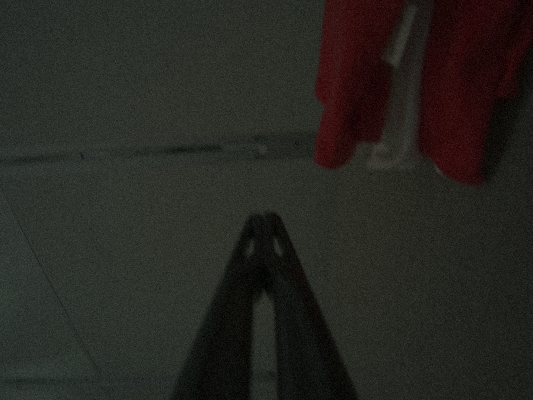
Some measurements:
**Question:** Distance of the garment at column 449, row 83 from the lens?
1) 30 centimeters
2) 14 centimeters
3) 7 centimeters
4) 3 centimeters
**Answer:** 2

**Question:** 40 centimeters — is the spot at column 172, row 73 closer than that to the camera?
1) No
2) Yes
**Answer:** 1

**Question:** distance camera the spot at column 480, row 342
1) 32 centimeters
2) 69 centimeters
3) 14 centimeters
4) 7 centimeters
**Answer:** 3

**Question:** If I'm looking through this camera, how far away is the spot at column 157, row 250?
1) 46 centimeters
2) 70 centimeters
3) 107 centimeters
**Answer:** 2

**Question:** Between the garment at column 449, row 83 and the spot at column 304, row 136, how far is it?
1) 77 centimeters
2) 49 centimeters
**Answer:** 2

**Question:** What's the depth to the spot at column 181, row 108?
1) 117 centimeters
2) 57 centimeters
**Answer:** 2

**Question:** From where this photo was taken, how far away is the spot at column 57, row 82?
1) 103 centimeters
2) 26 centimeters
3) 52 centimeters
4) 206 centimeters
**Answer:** 3

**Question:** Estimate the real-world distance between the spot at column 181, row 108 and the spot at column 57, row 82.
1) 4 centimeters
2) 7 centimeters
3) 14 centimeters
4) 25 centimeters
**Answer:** 4

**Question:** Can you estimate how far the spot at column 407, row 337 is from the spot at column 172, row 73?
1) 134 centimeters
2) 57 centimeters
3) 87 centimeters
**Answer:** 2

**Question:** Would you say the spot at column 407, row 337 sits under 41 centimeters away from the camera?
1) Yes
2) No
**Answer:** 1

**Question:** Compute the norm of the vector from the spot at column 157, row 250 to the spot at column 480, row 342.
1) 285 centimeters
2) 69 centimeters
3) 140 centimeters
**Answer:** 2

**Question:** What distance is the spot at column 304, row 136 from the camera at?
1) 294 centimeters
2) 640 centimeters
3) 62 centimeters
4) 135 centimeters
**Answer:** 3

